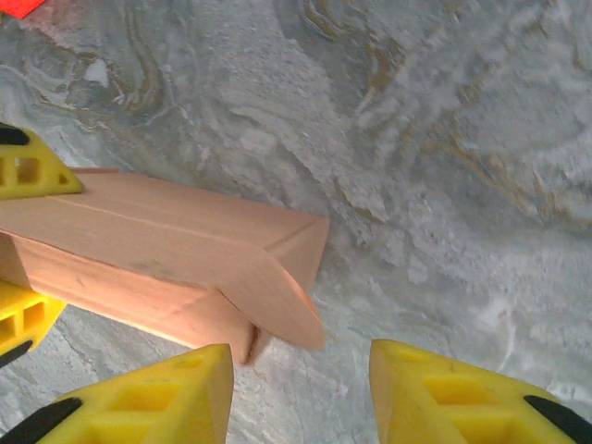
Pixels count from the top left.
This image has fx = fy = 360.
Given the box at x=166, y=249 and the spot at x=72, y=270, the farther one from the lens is the spot at x=72, y=270.
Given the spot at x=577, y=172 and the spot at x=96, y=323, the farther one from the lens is the spot at x=96, y=323.
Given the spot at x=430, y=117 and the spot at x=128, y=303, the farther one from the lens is the spot at x=430, y=117.
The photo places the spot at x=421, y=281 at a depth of 21 centimeters.
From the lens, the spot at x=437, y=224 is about 20 centimeters away.
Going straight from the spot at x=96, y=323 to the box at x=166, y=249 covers 20 centimeters.
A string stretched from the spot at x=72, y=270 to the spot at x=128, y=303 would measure 3 centimeters.
